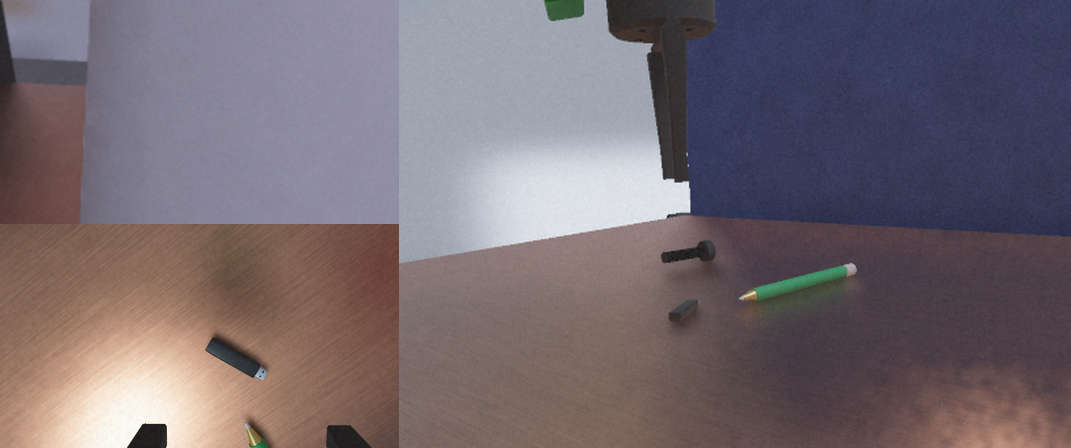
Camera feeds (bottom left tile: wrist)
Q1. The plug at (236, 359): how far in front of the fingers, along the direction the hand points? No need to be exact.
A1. Roughly 10 centimeters ahead of the tips.

